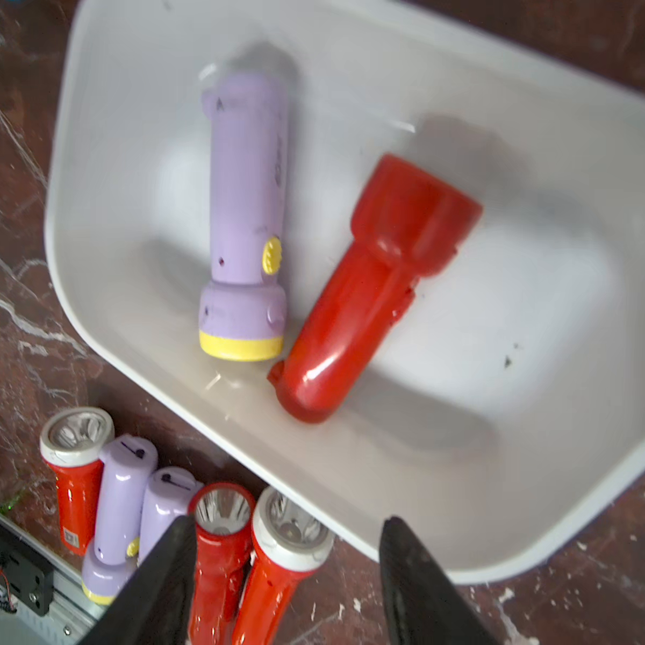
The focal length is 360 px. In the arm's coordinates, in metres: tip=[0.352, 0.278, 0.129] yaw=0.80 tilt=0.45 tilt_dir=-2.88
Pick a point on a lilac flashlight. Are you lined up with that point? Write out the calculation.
Lilac flashlight: pixel (244, 106)
Spot straight below the gripper: (368, 372)
Gap right in the image ≈ -0.053 m
Gap up in the image ≈ 0.120 m
Image right, in the arm's axes = (cos(yaw), sin(yaw)) = (cos(0.80), sin(0.80)) = (0.697, 0.717)
Image up, in the arm's axes = (-sin(yaw), cos(yaw)) = (-0.717, 0.697)
Move = gap right × image right + gap up × image up = -0.053 × (0.697, 0.717) + 0.120 × (-0.717, 0.697) = (-0.123, 0.046) m
Target = tip + move = (0.352, 0.278) + (-0.123, 0.046) = (0.229, 0.324) m
Distance to move = √((-0.123)² + 0.046²) = 0.131 m
Lined up (within 0.02 m)? 0.131 ≥ 0.02, so no
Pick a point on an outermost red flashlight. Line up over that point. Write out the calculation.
Outermost red flashlight: pixel (223, 502)
Spot straight below the gripper: (368, 372)
Gap right in the image ≈ -0.087 m
Gap up in the image ≈ -0.093 m
Image right, in the arm's axes = (cos(yaw), sin(yaw)) = (cos(0.80), sin(0.80)) = (0.697, 0.717)
Image up, in the arm's axes = (-sin(yaw), cos(yaw)) = (-0.717, 0.697)
Move = gap right × image right + gap up × image up = -0.087 × (0.697, 0.717) + (-0.093) × (-0.717, 0.697) = (0.006, -0.127) m
Target = tip + move = (0.352, 0.278) + (0.006, -0.127) = (0.358, 0.151) m
Distance to move = √(0.006² + (-0.127)²) = 0.127 m
Lined up already (within 0.02 m)? 0.127 ≥ 0.02, so no
